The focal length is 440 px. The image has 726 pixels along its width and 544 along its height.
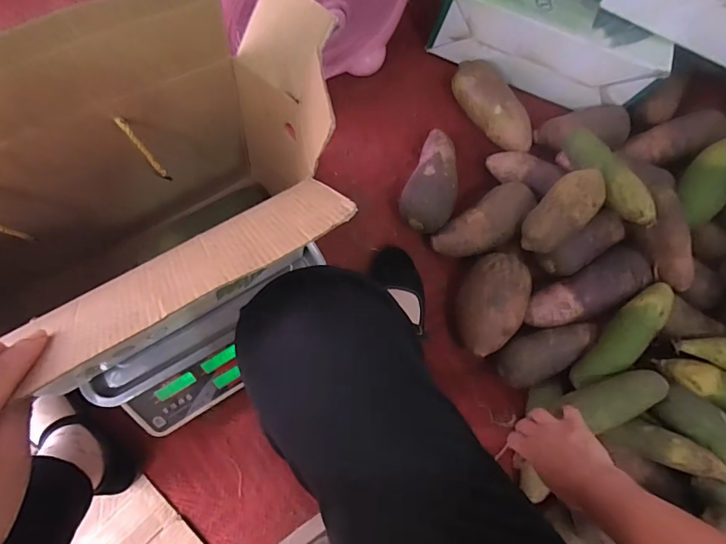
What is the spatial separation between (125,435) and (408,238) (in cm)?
52.5

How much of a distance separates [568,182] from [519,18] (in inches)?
10.20

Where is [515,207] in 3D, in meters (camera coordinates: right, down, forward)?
(0.233, -0.099, 0.699)

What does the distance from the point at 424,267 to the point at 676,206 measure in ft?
1.205

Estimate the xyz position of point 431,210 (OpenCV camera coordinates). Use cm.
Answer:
(10.2, -9.4, 67.9)

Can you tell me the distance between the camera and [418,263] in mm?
735

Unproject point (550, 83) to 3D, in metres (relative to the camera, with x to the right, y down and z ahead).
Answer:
(0.316, -0.320, 0.774)

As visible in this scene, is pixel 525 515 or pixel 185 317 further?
pixel 185 317

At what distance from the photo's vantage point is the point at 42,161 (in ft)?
1.225

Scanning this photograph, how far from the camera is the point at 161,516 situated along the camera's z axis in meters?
0.641

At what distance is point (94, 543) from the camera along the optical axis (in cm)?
61.5

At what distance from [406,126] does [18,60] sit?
602 mm

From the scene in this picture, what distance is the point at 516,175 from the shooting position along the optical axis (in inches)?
28.91

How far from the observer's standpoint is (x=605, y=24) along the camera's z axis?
2.333 ft

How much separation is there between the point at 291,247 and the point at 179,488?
0.559 metres

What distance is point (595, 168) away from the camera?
2.221 feet

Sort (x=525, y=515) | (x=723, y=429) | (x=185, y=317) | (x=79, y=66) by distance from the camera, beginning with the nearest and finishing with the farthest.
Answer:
(x=79, y=66)
(x=525, y=515)
(x=185, y=317)
(x=723, y=429)

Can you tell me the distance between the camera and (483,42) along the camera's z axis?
0.739 m

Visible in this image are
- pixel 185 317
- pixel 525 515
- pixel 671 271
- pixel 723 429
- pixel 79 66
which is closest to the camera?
pixel 79 66

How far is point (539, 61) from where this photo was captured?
736 mm

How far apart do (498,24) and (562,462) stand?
619 mm

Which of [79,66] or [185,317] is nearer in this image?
[79,66]

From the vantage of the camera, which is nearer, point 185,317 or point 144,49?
point 144,49
